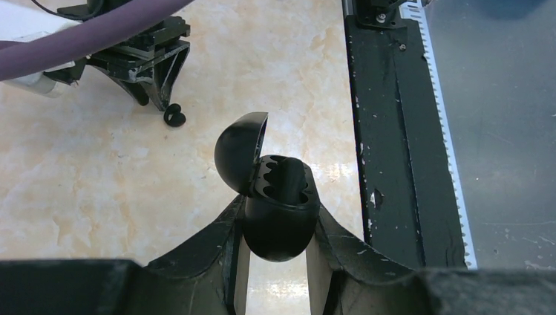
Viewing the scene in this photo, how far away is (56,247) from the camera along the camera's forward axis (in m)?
0.292

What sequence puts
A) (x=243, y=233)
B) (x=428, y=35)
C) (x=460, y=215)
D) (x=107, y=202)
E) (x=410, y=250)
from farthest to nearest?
(x=428, y=35) → (x=460, y=215) → (x=410, y=250) → (x=107, y=202) → (x=243, y=233)

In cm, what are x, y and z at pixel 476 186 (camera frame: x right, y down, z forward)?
(24.9, 3.7, 40.0)

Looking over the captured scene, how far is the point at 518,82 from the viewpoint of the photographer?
48.1 centimetres

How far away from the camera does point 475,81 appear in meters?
0.465

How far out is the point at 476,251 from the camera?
0.367 meters

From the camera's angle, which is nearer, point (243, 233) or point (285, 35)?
point (243, 233)

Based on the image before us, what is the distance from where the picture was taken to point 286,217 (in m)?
0.094

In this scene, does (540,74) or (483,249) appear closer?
(483,249)

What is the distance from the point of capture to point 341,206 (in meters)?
0.362

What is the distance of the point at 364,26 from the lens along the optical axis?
0.461 meters

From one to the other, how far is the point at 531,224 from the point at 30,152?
1.892 feet

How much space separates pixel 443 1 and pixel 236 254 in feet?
1.903

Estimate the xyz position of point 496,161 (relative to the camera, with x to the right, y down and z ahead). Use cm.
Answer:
(28.8, 0.5, 42.0)

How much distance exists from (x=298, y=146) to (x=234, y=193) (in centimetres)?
9.4

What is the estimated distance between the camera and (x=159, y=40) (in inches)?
10.29

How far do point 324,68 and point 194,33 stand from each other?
0.565ft

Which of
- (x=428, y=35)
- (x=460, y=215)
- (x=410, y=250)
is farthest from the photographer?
(x=428, y=35)

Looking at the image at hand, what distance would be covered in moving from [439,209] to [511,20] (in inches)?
14.96

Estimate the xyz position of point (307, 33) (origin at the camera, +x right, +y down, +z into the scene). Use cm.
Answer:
(4.1, -17.0, 44.4)

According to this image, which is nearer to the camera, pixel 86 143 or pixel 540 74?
pixel 86 143

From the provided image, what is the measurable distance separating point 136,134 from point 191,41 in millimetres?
140

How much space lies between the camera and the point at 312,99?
16.00 inches
